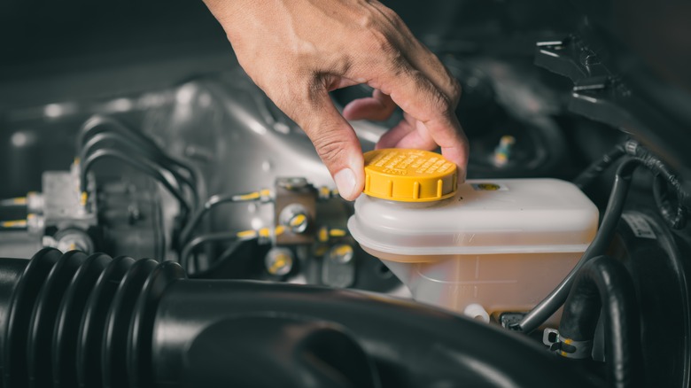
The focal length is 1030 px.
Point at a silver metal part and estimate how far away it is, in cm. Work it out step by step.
Location: (65, 202)
Opposite edges: (45, 172), (85, 229)
Size in the image = √((85 - 45)² + (229 - 172)²) = 70 px
True size ≈ 4.5 cm
Depth = focal length · true size / size in the image = 1030 · 4.5 / 70 = 66.2 cm
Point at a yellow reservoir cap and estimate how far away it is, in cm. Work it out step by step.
Location: (408, 175)
Opposite edges: (365, 171), (456, 179)
Size in the image = √((456 - 365)² + (179 - 171)²) = 91 px
True size ≈ 4.9 cm
Depth = focal length · true size / size in the image = 1030 · 4.9 / 91 = 55.5 cm
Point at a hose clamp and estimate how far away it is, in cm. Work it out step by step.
Location: (567, 345)
Opposite edges: (542, 337), (591, 353)
Size in the image = √((591 - 542)² + (353 - 337)²) = 52 px
True size ≈ 2.6 cm
Depth = focal length · true size / size in the image = 1030 · 2.6 / 52 = 51.5 cm
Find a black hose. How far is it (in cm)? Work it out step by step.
Location: (589, 252)
Opposite edges: (531, 330), (640, 162)
Size in the image = √((640 - 531)² + (330 - 162)²) = 200 px
True size ≈ 10.5 cm
Depth = focal length · true size / size in the image = 1030 · 10.5 / 200 = 54.1 cm
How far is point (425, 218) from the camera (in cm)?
54.8
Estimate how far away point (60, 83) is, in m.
0.993
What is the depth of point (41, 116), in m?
0.949
